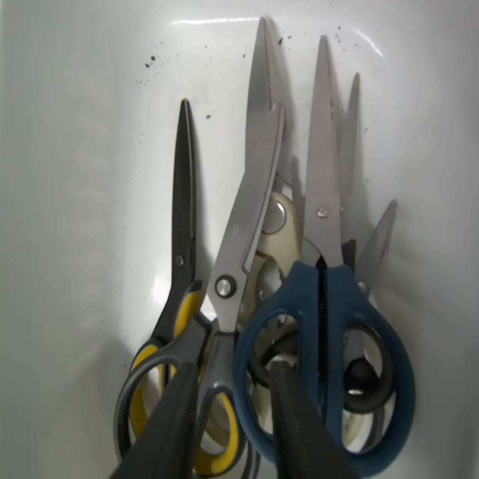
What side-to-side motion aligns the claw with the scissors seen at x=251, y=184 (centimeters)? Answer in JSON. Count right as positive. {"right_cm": 1.4}
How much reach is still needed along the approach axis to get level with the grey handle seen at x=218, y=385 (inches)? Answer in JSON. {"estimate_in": 0.6}
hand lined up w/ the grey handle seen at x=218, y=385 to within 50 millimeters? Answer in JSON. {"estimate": true}
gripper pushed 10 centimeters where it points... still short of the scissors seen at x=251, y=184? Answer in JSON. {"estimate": false}
